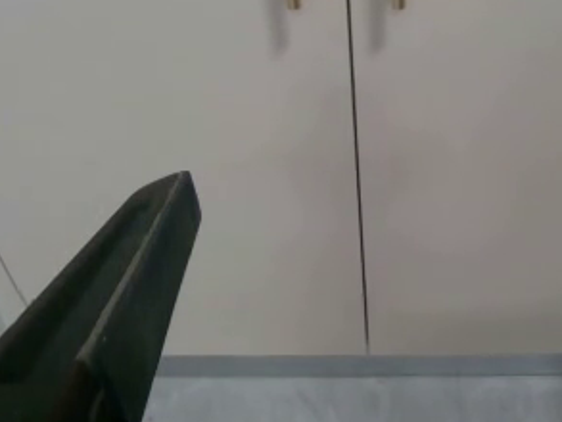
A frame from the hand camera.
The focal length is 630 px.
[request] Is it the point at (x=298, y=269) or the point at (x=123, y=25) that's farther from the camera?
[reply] The point at (x=298, y=269).
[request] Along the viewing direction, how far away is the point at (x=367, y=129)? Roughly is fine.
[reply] 22 inches.
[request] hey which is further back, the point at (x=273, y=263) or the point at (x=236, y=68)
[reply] The point at (x=273, y=263).
